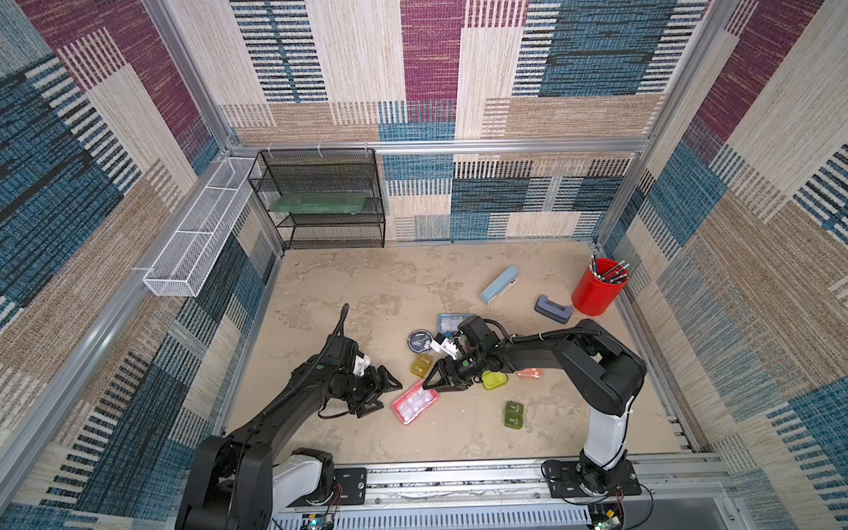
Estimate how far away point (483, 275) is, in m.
1.140
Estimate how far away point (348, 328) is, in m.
1.000
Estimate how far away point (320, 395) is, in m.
0.596
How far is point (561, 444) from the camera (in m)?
0.809
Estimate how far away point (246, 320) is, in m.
1.050
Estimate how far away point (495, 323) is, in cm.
83.3
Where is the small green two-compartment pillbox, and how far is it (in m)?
(513, 418), 0.817 m
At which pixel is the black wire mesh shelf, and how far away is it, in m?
(318, 201), 0.992 m
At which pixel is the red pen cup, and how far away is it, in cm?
(604, 282), 91.6 cm
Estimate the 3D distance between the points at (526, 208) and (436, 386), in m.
0.701
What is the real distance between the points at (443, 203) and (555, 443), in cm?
78.0
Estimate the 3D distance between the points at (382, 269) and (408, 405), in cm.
49.0
